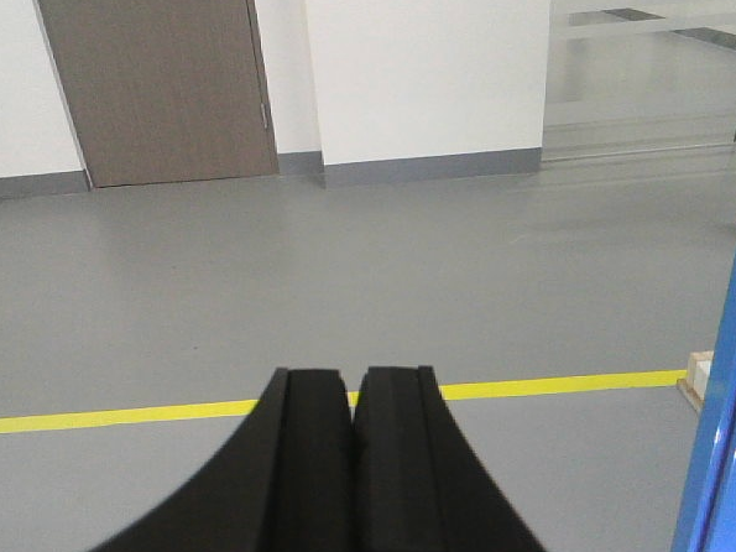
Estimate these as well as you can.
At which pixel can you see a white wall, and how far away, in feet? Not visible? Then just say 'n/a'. column 419, row 72, 8.1 feet
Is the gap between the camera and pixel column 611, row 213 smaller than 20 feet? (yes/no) Yes
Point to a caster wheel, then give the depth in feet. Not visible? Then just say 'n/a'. n/a
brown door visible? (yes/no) Yes
